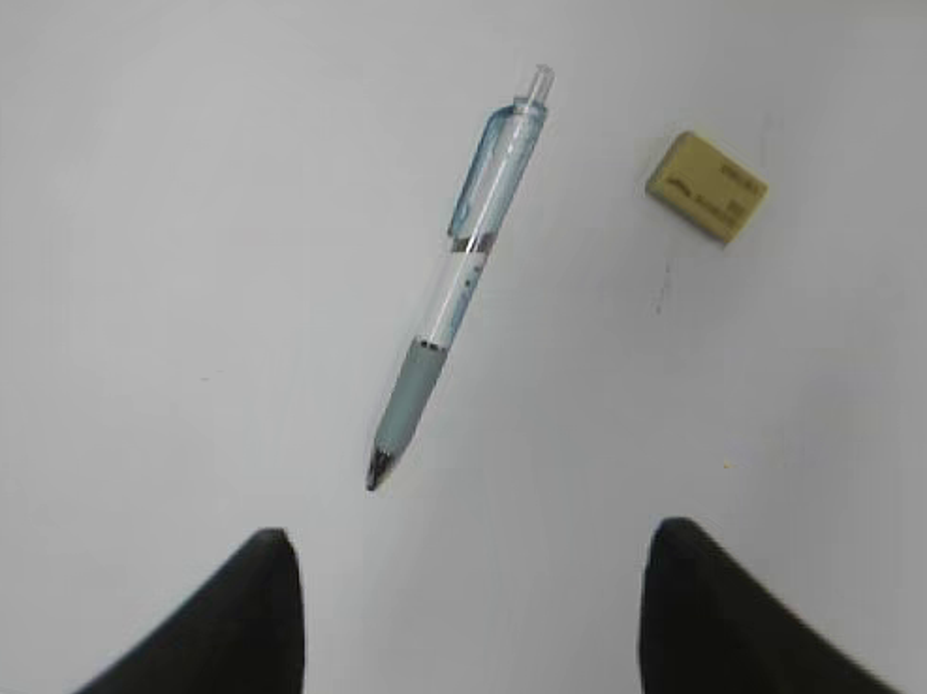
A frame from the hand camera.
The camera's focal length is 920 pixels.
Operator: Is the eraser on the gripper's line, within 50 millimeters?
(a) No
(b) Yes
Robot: (a) No
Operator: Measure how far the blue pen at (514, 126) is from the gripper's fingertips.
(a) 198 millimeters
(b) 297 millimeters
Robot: (a) 198 millimeters
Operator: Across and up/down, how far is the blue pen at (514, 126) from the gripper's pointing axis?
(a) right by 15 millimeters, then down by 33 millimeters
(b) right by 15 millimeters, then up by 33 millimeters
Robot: (b) right by 15 millimeters, then up by 33 millimeters
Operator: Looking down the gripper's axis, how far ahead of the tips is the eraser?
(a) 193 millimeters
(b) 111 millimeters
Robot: (a) 193 millimeters
